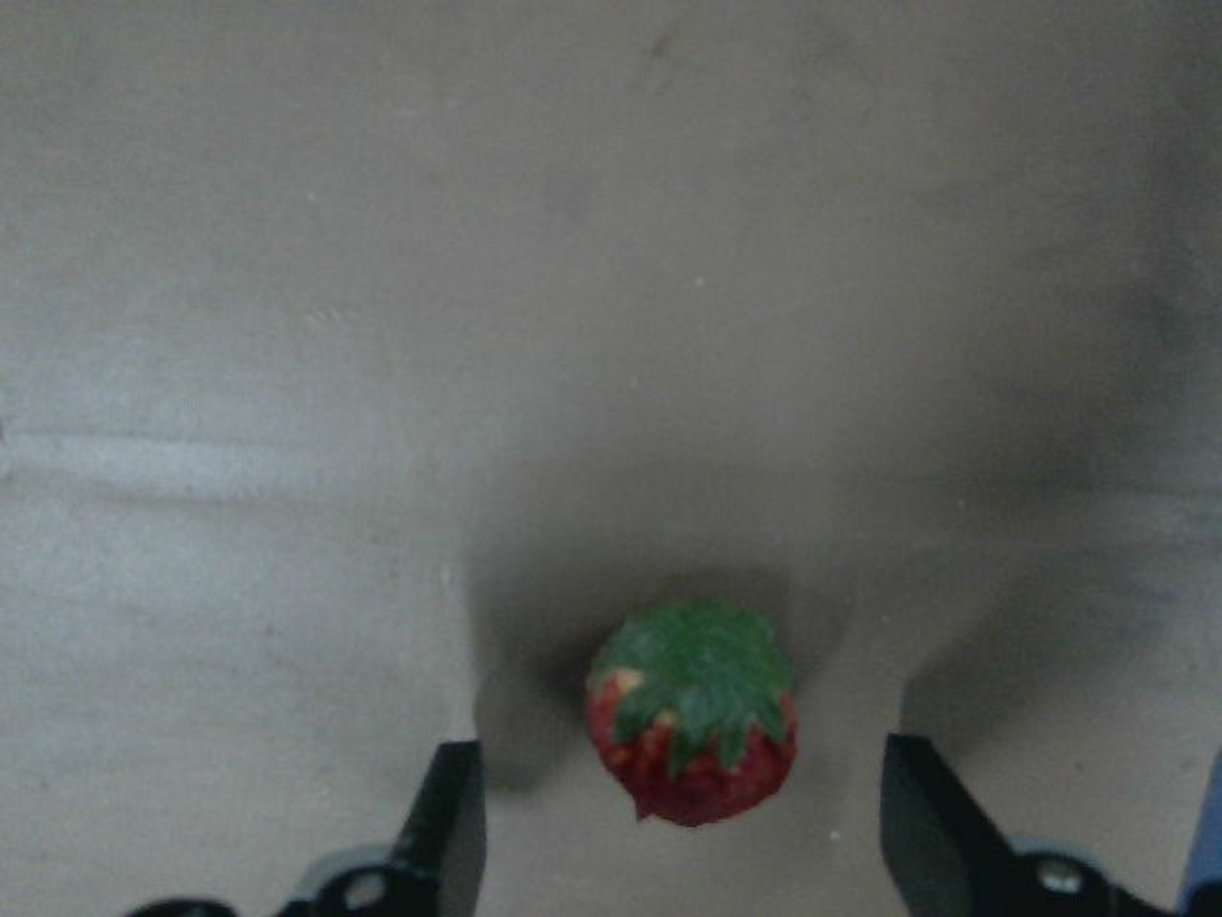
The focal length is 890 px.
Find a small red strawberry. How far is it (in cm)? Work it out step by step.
Pixel: (690, 702)
Opposite edges: (680, 603), (700, 824)
Apparent size = sqrt((700 - 680)^2 + (824 - 603)^2) = 222 px
Physical size ≈ 3.1 cm
Distance = focal length * physical size / apparent size = 890 * 3.1 / 222 = 12.4 cm
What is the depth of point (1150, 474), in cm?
14.0
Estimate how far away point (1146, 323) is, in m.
0.134
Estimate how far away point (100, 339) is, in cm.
13.0
